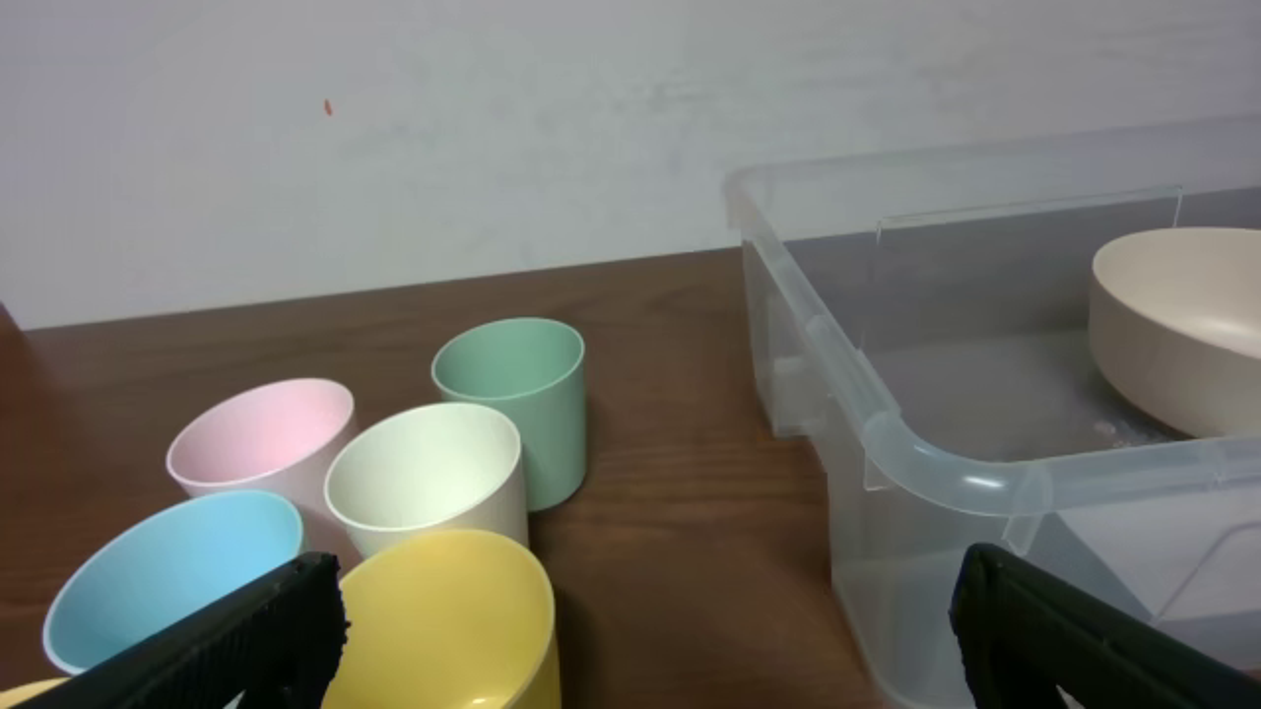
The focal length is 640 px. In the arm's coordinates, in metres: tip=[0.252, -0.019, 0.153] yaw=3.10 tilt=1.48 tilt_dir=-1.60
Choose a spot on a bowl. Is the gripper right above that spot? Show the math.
Bowl: pixel (1175, 286)
Going straight down, the gripper lands: below the image
Gap right in the image ≈ 0.297 m
Gap up in the image ≈ 0.264 m
Image right, in the arm's axes = (cos(yaw), sin(yaw)) = (cos(3.10), sin(3.10)) = (-0.999, 0.042)
Image up, in the arm's axes = (-sin(yaw), cos(yaw)) = (-0.042, -0.999)
Move = gap right × image right + gap up × image up = 0.297 × (-0.999, 0.042) + 0.264 × (-0.042, -0.999) = (-0.308, -0.251) m
New position = tip + move = (0.252, -0.019) + (-0.308, -0.251) = (-0.056, -0.270) m
Distance to move = √((-0.308)² + (-0.251)²) = 0.397 m
Lined up (within 0.02 m)? 0.397 ≥ 0.02, so no
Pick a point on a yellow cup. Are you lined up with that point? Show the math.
Yellow cup: pixel (448, 597)
Going straight down, the gripper lands: below the image
Gap right in the image ≈ -0.073 m
Gap up in the image ≈ 0.085 m
Image right, in the arm's axes = (cos(yaw), sin(yaw)) = (cos(3.10), sin(3.10)) = (-0.999, 0.042)
Image up, in the arm's axes = (-sin(yaw), cos(yaw)) = (-0.042, -0.999)
Move = gap right × image right + gap up × image up = -0.073 × (-0.999, 0.042) + 0.085 × (-0.042, -0.999) = (0.069, -0.088) m
New position = tip + move = (0.252, -0.019) + (0.069, -0.088) = (0.321, -0.107) m
Distance to move = √(0.069² + (-0.088)²) = 0.112 m
Lined up (within 0.02 m)? 0.112 ≥ 0.02, so no
